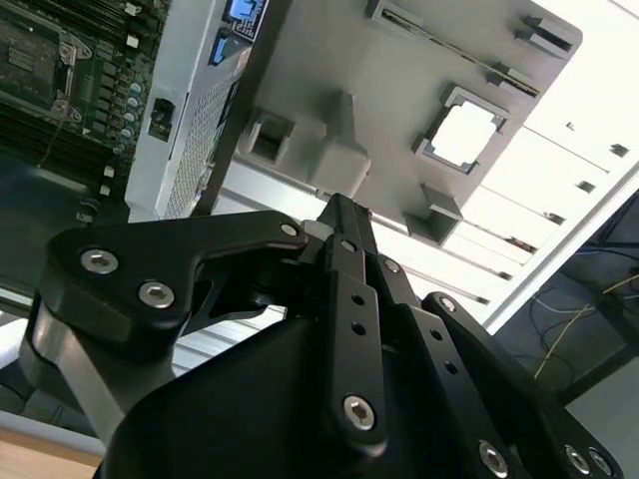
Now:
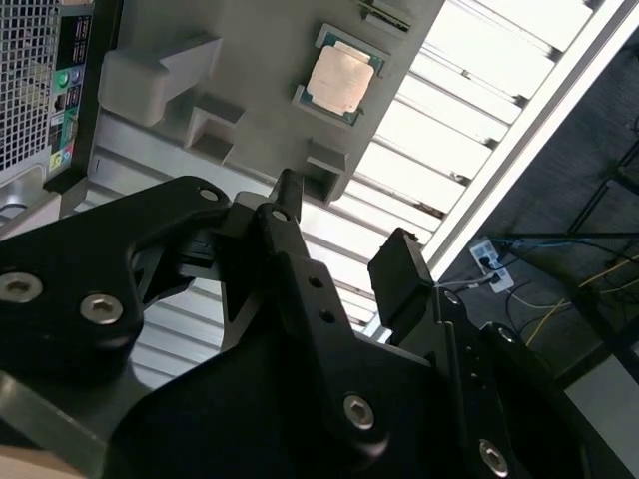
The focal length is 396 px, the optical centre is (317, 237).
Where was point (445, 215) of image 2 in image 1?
[535, 249]
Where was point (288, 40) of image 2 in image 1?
[415, 98]
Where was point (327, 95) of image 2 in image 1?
[450, 148]
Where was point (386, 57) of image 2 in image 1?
[507, 115]
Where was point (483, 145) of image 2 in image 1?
[578, 187]
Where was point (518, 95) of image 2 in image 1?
[617, 144]
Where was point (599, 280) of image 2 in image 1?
[623, 287]
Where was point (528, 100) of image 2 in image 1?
[627, 150]
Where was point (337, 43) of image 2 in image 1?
[465, 103]
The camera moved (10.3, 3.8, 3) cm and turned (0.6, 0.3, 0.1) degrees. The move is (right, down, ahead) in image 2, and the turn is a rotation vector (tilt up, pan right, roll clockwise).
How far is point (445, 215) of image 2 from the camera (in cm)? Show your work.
Same point in image 1: (535, 249)
Lens distortion: small
Without the rotation = (535, 249) rotated by (-0.6, -0.3, -0.1) degrees = (532, 253)
Shift in x = 532 - 445 = 87 px
Pixels from centre = 532 - 317 = 215 px
Depth = (focal length × move right - pixels from centre × move ahead) / shift = (396 × 10.3 - 215 × 3) / 87 = (4078.8 - 645) / 87 = 3433.8 / 87 = 39.5 cm
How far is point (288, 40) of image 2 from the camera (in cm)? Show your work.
Same point in image 1: (415, 98)
Lens distortion: small
Without the rotation = (415, 98) rotated by (-0.6, -0.3, -0.1) degrees = (412, 103)
Shift in x = 412 - 288 = 124 px
Pixels from centre = 412 - 317 = 95 px
Depth = (focal length × move right - pixels from centre × move ahead) / shift = (396 × 10.3 - 95 × 3) / 124 = (4078.8 - 285) / 124 = 3793.8 / 124 = 30.6 cm
